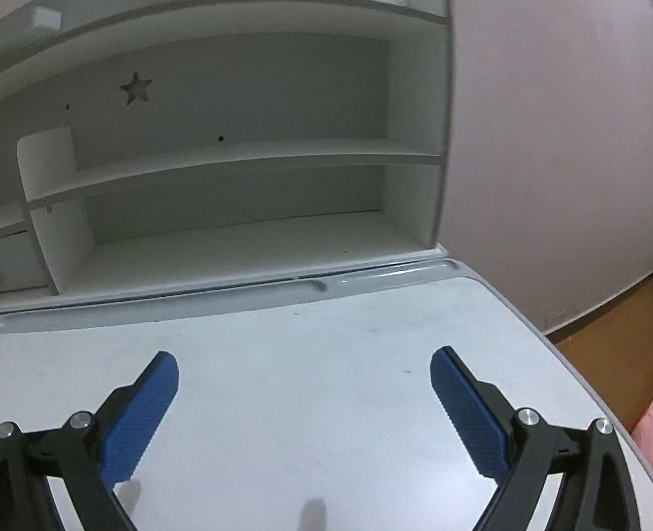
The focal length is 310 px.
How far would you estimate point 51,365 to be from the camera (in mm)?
187

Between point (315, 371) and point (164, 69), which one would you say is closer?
point (315, 371)

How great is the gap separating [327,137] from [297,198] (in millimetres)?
102

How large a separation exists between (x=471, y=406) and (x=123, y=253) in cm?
43.6

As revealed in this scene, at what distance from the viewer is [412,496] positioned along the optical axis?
0.438ft

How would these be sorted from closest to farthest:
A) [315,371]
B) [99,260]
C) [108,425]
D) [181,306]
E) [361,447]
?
[108,425] → [361,447] → [315,371] → [181,306] → [99,260]

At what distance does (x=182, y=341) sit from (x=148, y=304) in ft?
0.254

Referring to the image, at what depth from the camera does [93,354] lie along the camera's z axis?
0.683 feet

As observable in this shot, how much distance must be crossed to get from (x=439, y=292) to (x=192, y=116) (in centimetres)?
37.4

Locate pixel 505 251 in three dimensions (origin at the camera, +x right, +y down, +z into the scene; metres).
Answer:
(0.465, -0.036, 0.711)

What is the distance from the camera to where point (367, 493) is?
0.448ft

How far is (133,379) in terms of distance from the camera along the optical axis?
19.4cm

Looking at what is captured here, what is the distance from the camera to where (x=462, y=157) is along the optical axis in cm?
53.8

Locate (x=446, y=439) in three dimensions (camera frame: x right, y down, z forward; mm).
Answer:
(78, 110, 165)

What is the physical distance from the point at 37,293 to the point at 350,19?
506 mm

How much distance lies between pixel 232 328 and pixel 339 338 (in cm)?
9.1

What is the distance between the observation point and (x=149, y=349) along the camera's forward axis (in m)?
0.224

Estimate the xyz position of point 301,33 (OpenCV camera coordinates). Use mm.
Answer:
(-27, -314, 336)

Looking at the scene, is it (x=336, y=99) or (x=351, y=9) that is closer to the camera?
(x=351, y=9)

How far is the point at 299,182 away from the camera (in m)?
0.446

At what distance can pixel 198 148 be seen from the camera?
373mm

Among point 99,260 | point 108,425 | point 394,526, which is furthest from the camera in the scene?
point 99,260

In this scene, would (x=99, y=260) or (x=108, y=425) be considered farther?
(x=99, y=260)
